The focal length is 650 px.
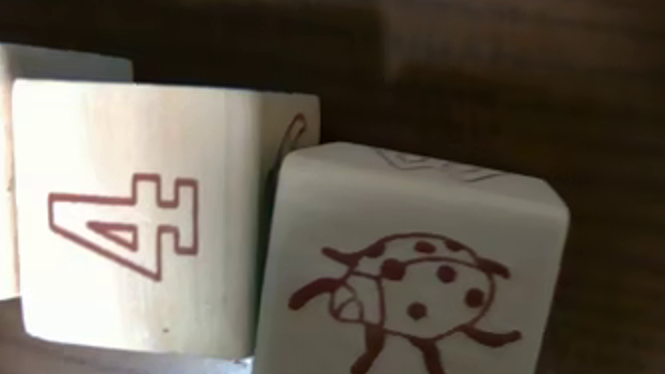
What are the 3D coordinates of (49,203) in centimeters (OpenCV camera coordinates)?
(-3.1, 0.2, 7.4)

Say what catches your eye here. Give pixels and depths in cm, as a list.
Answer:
- ladybird block (409, 301): 6.6 cm

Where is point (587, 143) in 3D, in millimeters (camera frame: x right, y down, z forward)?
(36, -6, 90)

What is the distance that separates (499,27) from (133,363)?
79 millimetres

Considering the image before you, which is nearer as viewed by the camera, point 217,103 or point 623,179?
point 217,103

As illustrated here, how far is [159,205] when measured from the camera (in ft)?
0.234

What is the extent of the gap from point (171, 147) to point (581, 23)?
0.188ft

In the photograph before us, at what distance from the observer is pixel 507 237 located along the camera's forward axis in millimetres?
63

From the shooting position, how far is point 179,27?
0.101 metres

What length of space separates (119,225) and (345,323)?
2.7 centimetres

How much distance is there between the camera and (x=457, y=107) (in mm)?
94

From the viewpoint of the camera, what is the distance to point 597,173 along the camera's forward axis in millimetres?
90

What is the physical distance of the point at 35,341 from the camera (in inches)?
4.47

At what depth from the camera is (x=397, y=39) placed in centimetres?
9.4

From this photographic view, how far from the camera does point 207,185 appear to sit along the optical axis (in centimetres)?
7.0

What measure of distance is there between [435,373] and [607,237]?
40mm

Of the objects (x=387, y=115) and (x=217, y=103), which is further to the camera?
(x=387, y=115)
